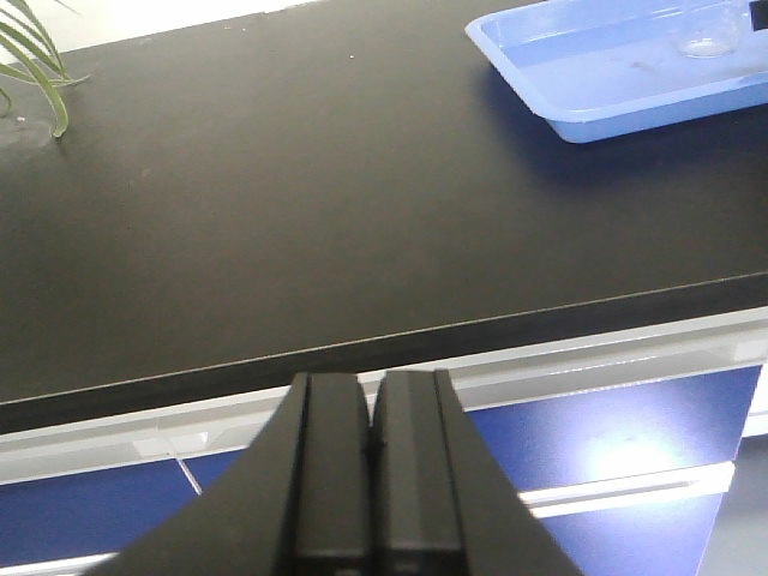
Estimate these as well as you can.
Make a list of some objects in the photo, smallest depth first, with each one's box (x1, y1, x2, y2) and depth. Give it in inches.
blue plastic tray: [466, 0, 768, 143], 19.6 in
clear glass cup: [677, 0, 745, 58], 20.6 in

